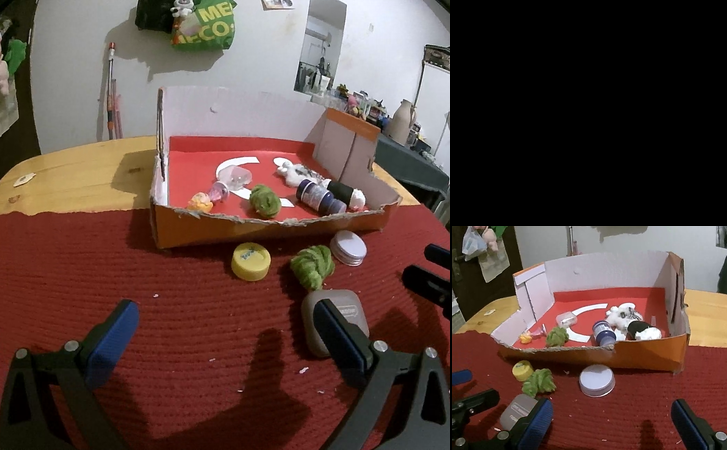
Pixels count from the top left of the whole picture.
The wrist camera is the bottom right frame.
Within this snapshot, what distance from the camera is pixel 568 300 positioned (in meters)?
0.380

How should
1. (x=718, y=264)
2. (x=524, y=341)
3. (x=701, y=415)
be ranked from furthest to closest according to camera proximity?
(x=718, y=264) > (x=524, y=341) > (x=701, y=415)

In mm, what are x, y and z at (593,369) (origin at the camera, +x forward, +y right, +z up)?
(184, 4, -35)

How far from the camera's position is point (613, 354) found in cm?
16.5

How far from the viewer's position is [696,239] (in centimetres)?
80.5

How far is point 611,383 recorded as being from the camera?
0.170 metres

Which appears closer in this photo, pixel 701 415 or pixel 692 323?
pixel 701 415

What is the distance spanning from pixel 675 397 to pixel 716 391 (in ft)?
0.185

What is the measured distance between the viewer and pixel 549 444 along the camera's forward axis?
0.129 meters

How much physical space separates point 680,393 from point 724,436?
0.346ft

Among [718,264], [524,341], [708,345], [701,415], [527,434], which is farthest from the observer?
[718,264]

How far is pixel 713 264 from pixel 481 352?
131.0 centimetres

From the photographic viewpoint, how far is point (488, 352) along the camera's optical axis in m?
0.282

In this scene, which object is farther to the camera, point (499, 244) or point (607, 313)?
point (499, 244)

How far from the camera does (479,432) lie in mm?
144

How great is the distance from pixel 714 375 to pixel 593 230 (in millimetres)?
1209

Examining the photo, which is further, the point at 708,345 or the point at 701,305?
the point at 701,305

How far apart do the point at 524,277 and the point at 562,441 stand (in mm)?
281

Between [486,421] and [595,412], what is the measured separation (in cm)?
13.6

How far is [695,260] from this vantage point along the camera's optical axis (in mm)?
898

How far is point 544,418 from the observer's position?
9.4 centimetres

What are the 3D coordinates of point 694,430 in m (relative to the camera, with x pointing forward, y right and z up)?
(0.064, 0.054, -0.047)

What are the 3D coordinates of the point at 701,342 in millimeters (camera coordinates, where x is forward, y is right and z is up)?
(214, 170, -1)
